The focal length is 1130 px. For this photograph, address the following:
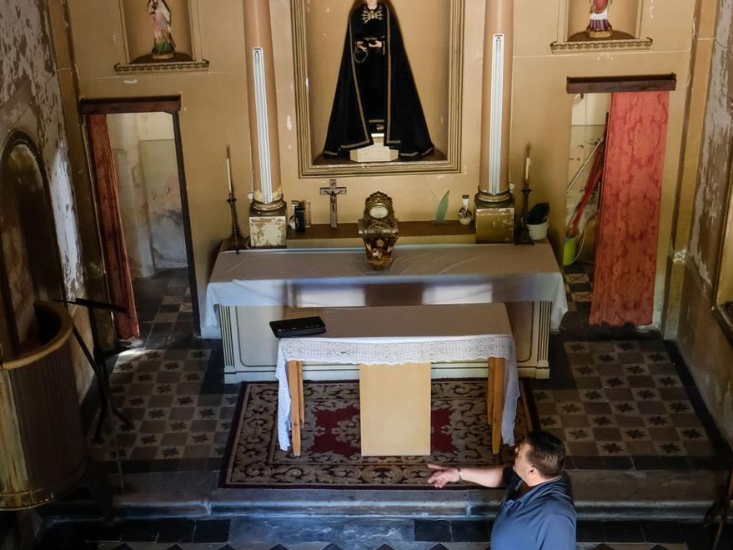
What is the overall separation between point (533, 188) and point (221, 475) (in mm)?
4114

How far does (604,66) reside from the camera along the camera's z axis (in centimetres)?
1025

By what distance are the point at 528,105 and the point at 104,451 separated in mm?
4832

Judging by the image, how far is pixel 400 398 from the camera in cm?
870

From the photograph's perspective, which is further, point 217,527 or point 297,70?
point 297,70

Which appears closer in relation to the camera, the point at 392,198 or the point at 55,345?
the point at 55,345

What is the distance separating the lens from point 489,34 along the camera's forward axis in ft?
33.1

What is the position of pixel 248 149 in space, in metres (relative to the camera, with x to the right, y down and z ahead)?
(-1.09, -1.14, 10.43)

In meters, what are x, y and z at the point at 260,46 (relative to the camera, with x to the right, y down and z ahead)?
(-0.94, -1.99, 10.04)

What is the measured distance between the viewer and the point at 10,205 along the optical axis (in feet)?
26.9

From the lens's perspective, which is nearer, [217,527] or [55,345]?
[55,345]

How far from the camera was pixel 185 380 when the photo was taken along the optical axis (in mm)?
10264

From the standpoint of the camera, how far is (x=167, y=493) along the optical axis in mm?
8469

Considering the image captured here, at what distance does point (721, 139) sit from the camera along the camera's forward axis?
31.0 ft

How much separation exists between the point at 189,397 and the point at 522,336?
296 centimetres

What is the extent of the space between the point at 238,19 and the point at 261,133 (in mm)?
1008

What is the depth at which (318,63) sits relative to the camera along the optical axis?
10.6 metres

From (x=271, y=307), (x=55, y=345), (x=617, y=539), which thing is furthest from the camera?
(x=271, y=307)

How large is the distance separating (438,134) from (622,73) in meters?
1.69

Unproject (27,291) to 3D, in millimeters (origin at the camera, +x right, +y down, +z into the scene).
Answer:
(-2552, 119, 8307)

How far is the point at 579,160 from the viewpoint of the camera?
537 inches

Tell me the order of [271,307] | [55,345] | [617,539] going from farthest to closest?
[271,307]
[617,539]
[55,345]

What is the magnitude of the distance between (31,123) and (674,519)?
572 centimetres
